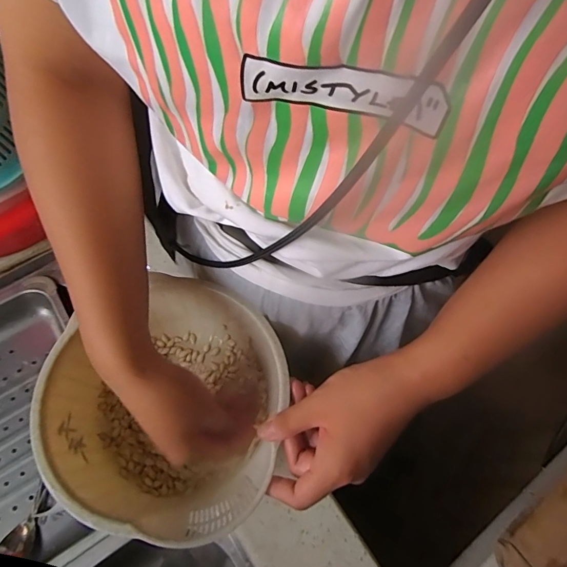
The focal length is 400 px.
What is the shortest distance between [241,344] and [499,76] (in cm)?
34.9

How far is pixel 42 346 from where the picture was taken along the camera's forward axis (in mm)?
517

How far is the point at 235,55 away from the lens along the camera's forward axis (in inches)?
6.48

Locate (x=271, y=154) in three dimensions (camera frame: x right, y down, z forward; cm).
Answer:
(-0.7, -7.1, 21.7)

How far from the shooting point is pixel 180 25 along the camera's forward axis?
163mm

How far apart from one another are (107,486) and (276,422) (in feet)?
0.592

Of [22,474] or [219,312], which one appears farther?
[22,474]

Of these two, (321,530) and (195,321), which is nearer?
(321,530)

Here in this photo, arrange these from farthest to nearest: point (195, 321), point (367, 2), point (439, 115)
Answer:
1. point (195, 321)
2. point (439, 115)
3. point (367, 2)

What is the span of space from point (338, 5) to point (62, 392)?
1.191 ft

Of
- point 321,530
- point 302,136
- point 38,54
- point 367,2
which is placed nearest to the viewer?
point 367,2

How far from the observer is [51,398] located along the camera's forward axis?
1.123 feet

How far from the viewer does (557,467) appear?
44.0 centimetres

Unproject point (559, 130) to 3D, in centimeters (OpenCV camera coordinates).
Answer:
(11.0, -6.1, 15.8)

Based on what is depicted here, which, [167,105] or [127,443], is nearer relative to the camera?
[167,105]

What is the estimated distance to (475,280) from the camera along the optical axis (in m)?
0.306

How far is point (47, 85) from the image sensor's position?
0.265 metres

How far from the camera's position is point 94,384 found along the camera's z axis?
0.403 m

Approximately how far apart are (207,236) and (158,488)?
0.806ft

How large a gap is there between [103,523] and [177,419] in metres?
0.093

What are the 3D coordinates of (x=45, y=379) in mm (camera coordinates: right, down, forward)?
(-205, 83, 340)

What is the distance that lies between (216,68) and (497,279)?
0.773 ft

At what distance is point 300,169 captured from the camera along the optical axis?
220 mm
